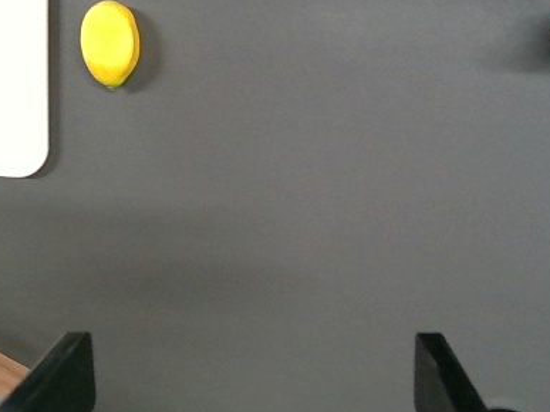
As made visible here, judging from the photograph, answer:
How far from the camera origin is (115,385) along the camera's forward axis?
66.3 centimetres

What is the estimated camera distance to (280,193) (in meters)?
0.60

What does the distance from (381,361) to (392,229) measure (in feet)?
0.52

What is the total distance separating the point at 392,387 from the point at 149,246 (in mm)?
324

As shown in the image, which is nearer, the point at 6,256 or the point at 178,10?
the point at 178,10

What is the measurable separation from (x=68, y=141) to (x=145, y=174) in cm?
9.1

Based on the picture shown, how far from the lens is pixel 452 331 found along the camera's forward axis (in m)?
0.64

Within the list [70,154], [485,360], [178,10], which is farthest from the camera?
[485,360]

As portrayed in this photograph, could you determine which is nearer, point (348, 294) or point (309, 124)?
point (309, 124)

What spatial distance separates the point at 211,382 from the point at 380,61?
413mm

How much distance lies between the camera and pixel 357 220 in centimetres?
60.8

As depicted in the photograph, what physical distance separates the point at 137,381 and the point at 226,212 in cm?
23.1

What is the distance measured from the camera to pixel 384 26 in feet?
1.83

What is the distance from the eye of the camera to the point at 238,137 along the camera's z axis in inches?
23.21

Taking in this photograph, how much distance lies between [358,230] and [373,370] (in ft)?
0.55

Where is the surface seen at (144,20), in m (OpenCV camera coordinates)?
(-0.138, -0.196, 0.563)

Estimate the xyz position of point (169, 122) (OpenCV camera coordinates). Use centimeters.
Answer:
(-11.4, -9.0, 58.8)

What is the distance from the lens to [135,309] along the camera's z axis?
639mm

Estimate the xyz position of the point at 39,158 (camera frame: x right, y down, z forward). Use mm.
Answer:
(-259, -53, 600)

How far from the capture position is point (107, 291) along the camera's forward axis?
2.086 feet

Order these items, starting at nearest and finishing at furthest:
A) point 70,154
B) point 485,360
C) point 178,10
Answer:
point 178,10 → point 70,154 → point 485,360

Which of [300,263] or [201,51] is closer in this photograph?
[201,51]

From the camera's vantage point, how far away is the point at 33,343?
653 mm
